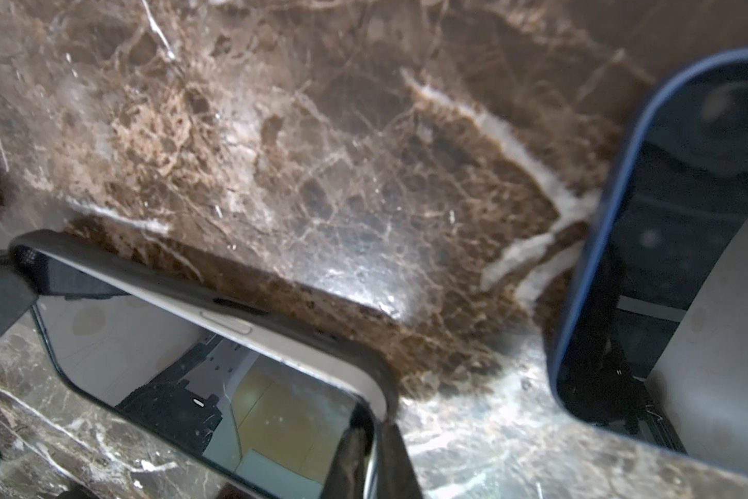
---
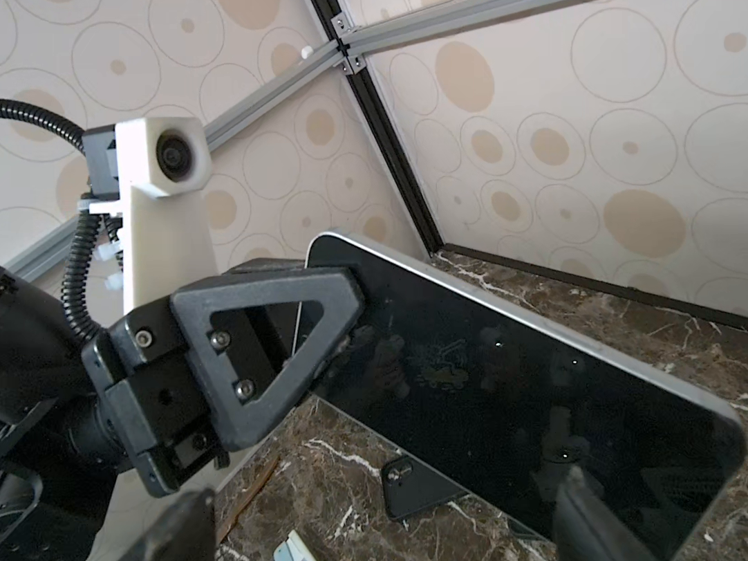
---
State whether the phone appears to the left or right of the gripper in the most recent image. right
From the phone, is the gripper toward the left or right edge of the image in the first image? left
